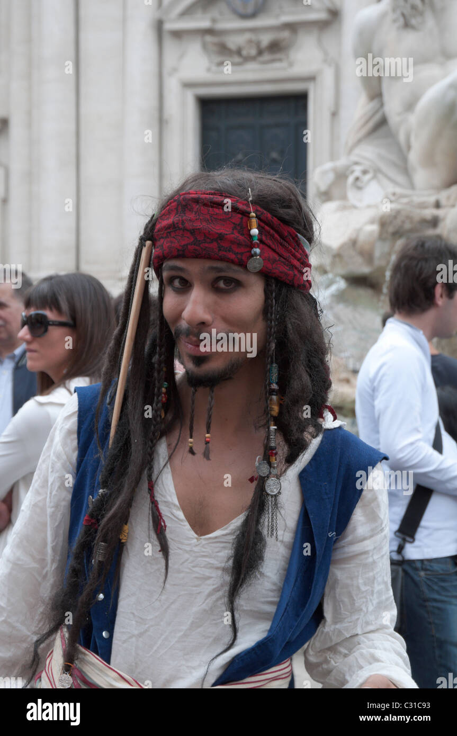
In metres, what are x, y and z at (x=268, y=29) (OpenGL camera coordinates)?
(0.71, 6.02, -14.96)

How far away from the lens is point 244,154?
15.3m

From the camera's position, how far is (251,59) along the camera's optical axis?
15227mm

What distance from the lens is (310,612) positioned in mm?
1603

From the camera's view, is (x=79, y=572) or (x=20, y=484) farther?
(x=20, y=484)

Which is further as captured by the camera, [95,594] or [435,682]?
[435,682]

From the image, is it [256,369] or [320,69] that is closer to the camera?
[256,369]

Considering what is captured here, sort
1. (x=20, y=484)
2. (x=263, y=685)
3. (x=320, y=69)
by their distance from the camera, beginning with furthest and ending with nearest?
1. (x=320, y=69)
2. (x=20, y=484)
3. (x=263, y=685)

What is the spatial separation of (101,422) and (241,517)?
336mm

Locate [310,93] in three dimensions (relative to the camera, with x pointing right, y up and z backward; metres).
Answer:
(1.45, 4.86, -14.88)

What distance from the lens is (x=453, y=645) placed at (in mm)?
2709

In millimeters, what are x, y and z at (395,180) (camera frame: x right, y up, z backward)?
(1553, 1742, -7809)

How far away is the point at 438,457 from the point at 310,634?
1.24 meters

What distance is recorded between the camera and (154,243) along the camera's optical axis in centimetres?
171

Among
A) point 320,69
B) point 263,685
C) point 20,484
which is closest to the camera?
point 263,685

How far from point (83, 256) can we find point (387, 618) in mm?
14816

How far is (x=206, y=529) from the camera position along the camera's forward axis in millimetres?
1627

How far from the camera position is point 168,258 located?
5.34 feet

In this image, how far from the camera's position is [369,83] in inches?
314

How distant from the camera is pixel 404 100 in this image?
299 inches

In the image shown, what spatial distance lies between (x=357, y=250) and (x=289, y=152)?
8.73 meters

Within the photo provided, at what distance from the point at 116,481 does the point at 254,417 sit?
1.03ft

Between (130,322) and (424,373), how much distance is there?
1506 mm
